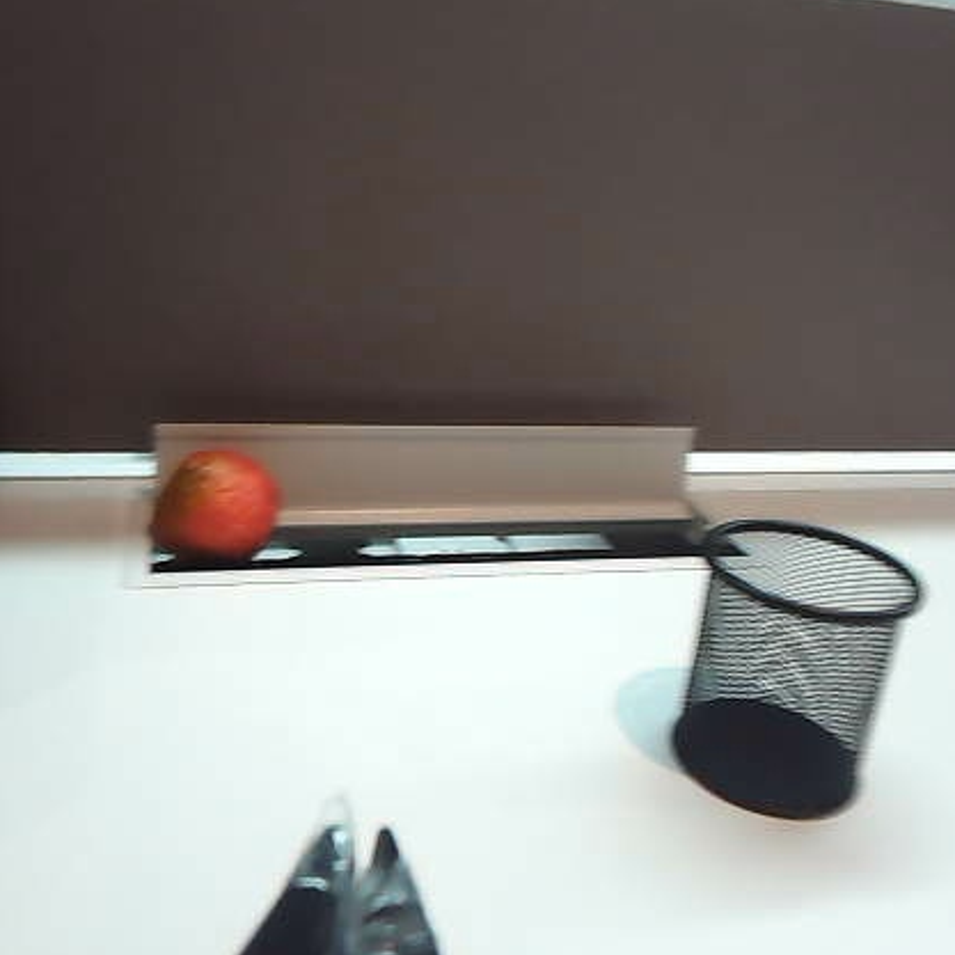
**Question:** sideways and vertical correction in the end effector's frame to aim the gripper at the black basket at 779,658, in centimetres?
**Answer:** It's 13.7 cm right and 19.6 cm down.

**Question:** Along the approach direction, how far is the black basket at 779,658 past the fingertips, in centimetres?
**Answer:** I'd say 26.3 cm.

